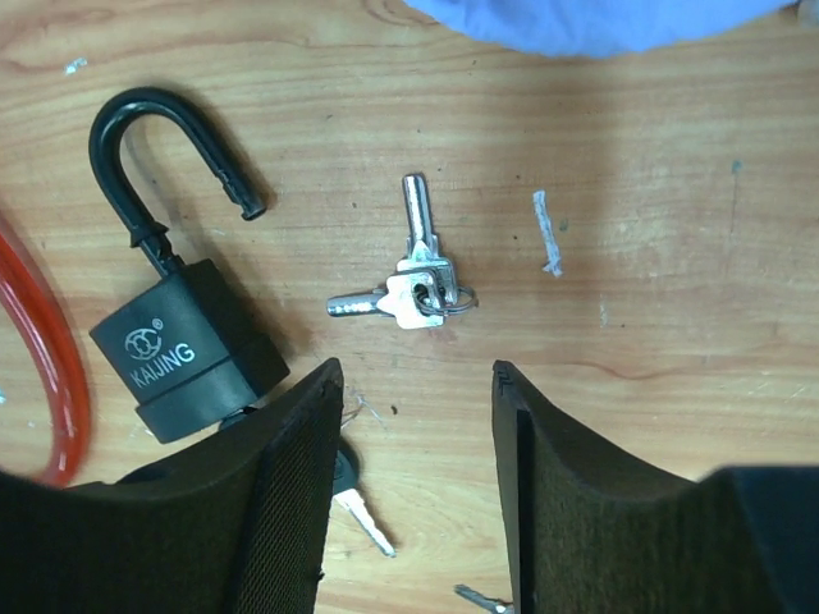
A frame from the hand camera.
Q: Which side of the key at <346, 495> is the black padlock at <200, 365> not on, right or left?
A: right
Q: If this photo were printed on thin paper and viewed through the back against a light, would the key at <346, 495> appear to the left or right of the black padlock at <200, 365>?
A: left
